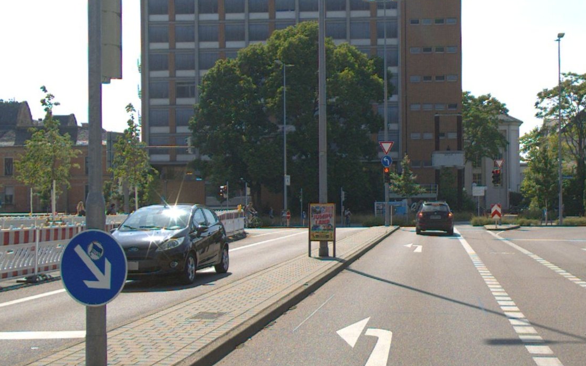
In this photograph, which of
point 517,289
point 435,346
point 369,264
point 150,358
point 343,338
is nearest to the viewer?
point 150,358

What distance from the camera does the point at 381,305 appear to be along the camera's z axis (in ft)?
40.3

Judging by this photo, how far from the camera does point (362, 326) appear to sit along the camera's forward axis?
10.4m

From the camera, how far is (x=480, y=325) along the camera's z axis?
10420 mm

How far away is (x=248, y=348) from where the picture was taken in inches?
347

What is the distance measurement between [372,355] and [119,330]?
2.74 metres

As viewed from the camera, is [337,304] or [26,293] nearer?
[337,304]

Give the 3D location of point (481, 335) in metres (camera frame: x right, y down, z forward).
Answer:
(2.16, 1.66, 9.59)

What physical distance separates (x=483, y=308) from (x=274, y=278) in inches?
167

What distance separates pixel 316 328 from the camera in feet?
33.6

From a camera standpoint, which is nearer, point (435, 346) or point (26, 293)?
point (435, 346)

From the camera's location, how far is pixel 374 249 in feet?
86.0

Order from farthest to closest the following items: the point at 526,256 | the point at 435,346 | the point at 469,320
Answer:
the point at 526,256
the point at 469,320
the point at 435,346

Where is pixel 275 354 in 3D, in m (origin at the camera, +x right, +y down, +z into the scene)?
(-0.18, 1.62, 8.52)

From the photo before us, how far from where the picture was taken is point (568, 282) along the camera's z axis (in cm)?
1637

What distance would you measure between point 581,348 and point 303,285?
6072 mm

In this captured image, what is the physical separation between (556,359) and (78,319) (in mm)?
6239

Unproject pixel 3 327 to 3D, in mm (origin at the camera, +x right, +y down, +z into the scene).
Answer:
(-3585, 1719, 10976)

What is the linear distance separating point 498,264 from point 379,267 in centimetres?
350

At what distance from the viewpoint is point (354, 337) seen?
31.3 ft

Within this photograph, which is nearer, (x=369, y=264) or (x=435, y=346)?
(x=435, y=346)

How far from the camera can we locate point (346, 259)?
2005 cm

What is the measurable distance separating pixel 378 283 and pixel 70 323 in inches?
258
